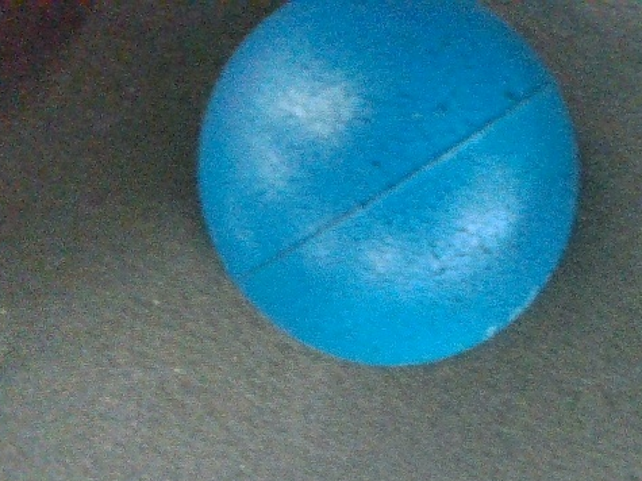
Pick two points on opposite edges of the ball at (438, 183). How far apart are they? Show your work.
Actual span: about 5.9 cm
Edges: (199, 183), (577, 183)
Span in the image = 577 - 199 = 378 px
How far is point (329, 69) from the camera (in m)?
0.111
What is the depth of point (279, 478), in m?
0.172
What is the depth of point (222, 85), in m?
0.124
